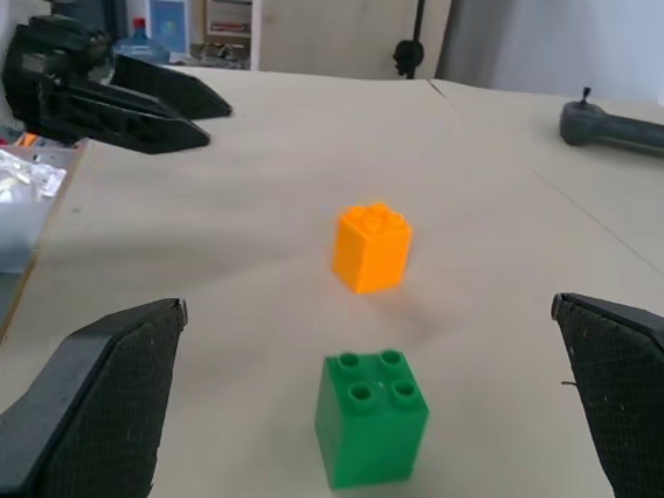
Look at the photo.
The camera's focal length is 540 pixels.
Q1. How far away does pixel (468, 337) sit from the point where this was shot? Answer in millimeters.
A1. 284 millimeters

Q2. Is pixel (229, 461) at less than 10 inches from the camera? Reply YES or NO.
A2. YES

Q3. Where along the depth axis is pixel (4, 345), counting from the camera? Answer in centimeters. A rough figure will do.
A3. 24 centimeters

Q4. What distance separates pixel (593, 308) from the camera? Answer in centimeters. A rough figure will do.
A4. 9 centimeters

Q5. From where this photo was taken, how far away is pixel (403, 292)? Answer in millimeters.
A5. 313 millimeters

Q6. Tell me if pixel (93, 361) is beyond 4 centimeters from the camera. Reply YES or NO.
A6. YES

